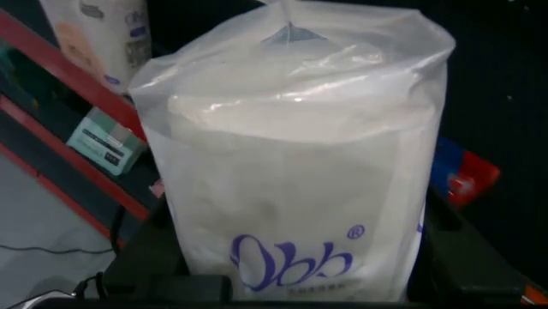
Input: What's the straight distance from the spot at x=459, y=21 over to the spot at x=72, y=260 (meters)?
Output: 1.37m
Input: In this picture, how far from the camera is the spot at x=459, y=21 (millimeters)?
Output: 415mm
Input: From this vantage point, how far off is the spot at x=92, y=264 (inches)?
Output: 43in
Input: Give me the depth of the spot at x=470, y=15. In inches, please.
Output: 16in
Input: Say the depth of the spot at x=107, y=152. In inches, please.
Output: 31in
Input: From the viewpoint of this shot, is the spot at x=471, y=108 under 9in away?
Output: no
